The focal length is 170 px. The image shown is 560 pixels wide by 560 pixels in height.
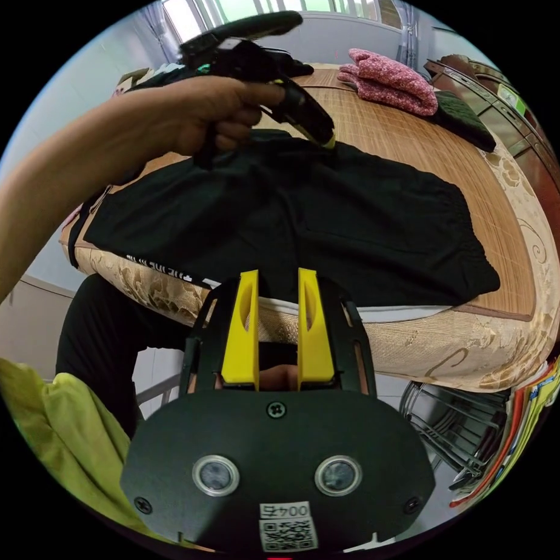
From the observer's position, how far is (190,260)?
0.634 feet

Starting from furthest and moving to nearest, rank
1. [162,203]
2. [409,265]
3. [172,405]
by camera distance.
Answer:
[162,203]
[409,265]
[172,405]

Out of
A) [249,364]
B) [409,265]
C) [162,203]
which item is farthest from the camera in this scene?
[162,203]

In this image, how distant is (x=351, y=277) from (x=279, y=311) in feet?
0.260

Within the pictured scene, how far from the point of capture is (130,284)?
246 mm

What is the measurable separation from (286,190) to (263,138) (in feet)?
0.448

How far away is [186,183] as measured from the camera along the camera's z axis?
9.03 inches

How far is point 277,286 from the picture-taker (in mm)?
173

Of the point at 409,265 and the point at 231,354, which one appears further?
the point at 409,265

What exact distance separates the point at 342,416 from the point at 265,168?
0.856ft

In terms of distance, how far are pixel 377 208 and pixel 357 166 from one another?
76 millimetres

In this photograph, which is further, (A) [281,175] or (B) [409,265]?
(A) [281,175]

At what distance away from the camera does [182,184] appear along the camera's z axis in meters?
0.231

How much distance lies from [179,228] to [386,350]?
0.303 metres

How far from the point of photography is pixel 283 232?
7.01 inches

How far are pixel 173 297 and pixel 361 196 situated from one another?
27.8 centimetres

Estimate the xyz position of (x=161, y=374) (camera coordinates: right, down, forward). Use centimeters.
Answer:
(-67.9, 54.2, 73.6)

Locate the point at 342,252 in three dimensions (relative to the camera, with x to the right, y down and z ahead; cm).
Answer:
(6.0, -2.7, 15.6)

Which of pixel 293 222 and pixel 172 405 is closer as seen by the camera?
pixel 172 405

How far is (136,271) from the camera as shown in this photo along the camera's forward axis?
22.8 centimetres

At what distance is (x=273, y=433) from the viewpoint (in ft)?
0.125

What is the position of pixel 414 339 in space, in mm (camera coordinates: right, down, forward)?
(146, 64, 143)

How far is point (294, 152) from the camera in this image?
205mm
